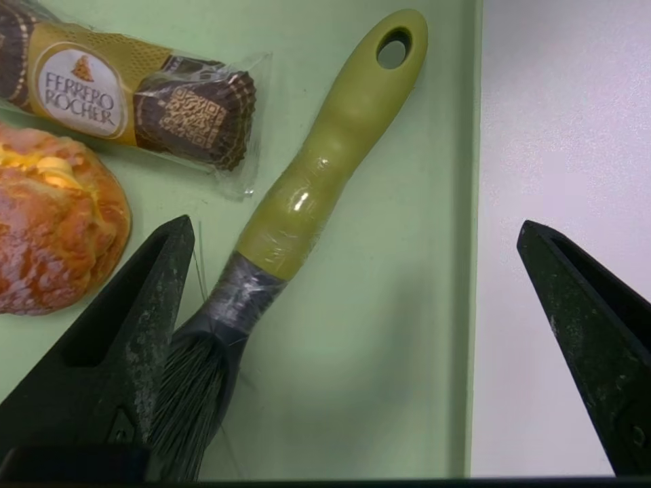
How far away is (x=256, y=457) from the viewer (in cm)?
20.9

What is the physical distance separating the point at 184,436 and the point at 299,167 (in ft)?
0.33

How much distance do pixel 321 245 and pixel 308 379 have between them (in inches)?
2.51

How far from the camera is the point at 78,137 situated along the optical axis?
7.60 inches

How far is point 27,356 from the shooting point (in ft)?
0.68

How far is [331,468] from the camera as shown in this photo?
0.21m

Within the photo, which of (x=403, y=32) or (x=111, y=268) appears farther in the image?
(x=111, y=268)

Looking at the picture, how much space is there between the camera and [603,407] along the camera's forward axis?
3.35 inches

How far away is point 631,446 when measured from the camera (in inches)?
3.04

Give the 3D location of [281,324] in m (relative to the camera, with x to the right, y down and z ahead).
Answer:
(-0.020, 0.037, 0.201)

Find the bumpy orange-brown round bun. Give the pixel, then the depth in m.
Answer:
[11,216], 0.146 m

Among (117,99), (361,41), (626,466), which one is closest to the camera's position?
(626,466)

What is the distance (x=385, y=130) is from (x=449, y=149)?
3.4 cm

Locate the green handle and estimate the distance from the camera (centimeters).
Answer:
[326,169], 16.5 centimeters

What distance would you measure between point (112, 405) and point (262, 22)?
16.6 centimetres

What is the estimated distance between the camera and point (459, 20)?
182 mm

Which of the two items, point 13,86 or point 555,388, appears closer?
point 13,86

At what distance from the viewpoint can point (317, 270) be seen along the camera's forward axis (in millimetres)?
197

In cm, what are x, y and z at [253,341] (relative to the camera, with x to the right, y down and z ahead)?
(-3.3, 4.5, 20.2)
